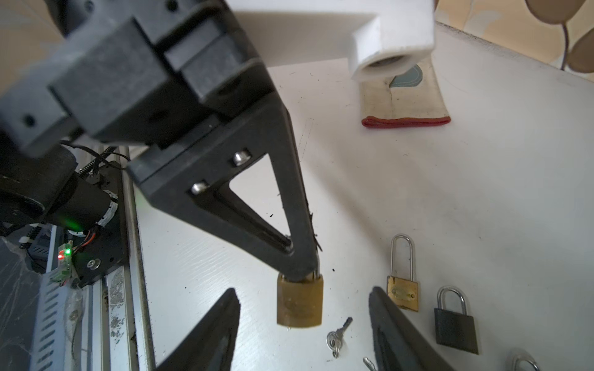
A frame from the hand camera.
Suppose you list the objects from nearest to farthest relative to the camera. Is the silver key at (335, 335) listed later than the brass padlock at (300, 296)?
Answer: yes
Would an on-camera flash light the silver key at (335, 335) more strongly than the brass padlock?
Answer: no
